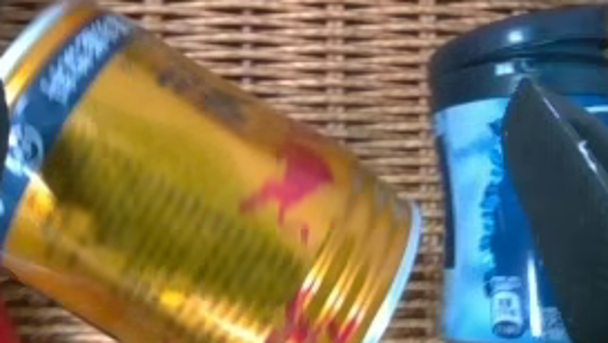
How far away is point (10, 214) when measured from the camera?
0.454 ft

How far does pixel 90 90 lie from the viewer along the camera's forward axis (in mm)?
141

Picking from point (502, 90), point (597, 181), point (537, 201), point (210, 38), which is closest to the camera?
point (597, 181)

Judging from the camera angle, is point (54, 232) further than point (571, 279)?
Yes

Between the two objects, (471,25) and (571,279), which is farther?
(471,25)

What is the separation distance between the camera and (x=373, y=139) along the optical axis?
0.22 m

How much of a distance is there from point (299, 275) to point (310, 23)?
4.03 inches

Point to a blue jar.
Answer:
[517,212]

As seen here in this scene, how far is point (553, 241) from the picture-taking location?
0.12 meters

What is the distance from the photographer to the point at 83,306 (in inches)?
5.84

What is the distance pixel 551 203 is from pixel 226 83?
0.238ft

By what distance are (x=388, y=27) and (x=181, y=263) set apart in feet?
0.39

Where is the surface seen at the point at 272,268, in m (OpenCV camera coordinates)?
(-0.007, 0.019, 0.143)

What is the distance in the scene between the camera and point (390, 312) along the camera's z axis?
0.487 feet

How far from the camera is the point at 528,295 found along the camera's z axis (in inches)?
6.89

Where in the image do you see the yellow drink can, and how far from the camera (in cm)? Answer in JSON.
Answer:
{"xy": [194, 232], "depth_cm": 14.1}

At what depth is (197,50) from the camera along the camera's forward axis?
0.21 m

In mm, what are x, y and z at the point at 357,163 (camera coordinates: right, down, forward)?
(11, -2, 161)

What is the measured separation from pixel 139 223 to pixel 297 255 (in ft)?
0.10
